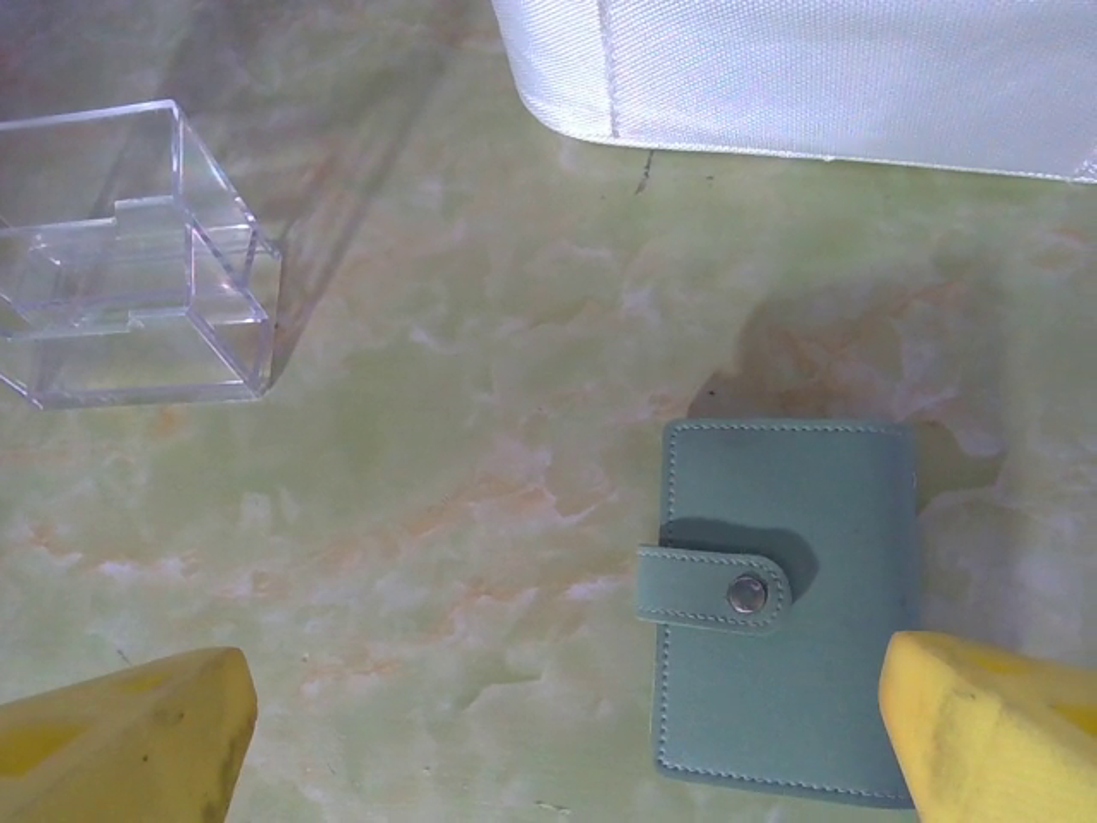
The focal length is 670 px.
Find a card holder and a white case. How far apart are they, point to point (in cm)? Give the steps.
Card holder: at (780, 611), depth ≈ 18.4 cm
White case: at (808, 78), depth ≈ 20.0 cm
Offset in the image plane ≈ 15.7 cm
Depth offset = 20.0 - 18.4 = 1.6 cm
Straight-line distance = √(offset in the image plane² + depth offset²) = √(15.7² + 1.6²) = 15.8 cm
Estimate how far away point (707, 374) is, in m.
0.230
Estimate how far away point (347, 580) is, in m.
0.233
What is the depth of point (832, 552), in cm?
18.8
